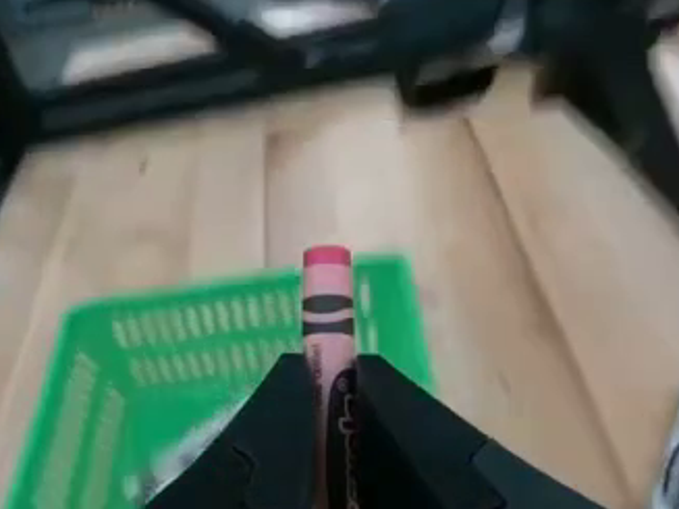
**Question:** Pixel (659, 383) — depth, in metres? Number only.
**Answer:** 0.288

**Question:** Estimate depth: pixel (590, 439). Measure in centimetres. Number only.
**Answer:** 27.3

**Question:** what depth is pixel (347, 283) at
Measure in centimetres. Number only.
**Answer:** 10.9

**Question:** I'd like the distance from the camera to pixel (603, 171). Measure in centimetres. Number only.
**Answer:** 39.5

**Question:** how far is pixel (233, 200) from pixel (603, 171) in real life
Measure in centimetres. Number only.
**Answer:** 21.8

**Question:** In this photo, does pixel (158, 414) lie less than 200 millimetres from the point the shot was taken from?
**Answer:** No.

